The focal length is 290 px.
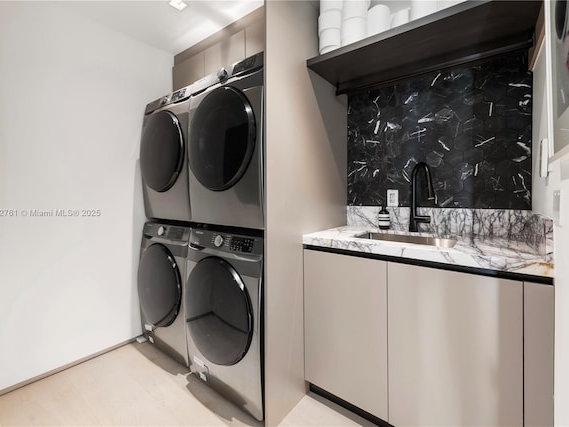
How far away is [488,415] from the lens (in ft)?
3.64

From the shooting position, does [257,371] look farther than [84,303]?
No

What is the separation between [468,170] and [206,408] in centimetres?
207

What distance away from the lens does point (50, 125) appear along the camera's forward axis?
194cm

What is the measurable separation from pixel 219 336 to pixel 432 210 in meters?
1.51

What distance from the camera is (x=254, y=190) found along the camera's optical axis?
146 centimetres

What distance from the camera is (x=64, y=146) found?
2.01 m

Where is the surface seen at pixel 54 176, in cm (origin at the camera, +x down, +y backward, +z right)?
(-25, -197, -155)

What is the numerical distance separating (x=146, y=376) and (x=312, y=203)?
1.60m

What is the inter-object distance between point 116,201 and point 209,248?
1.07 metres

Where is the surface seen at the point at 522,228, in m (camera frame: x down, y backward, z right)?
(0.08, -1.50, 1.28)

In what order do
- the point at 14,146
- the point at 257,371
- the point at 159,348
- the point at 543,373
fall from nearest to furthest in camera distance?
1. the point at 543,373
2. the point at 257,371
3. the point at 14,146
4. the point at 159,348

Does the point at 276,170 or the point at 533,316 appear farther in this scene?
the point at 276,170

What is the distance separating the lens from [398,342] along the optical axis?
1334mm

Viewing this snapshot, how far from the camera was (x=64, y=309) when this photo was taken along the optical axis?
203 centimetres

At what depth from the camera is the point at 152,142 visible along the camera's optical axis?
2.09m

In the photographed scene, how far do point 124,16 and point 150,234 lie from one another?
5.14ft

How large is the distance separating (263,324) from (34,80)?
2.10m

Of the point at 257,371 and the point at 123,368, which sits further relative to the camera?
the point at 123,368

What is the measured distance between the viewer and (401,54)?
160cm

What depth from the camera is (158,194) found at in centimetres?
218

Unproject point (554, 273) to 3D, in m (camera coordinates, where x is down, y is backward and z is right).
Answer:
(0.21, -0.95, 0.92)

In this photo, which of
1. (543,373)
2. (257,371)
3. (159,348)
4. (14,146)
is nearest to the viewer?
(543,373)
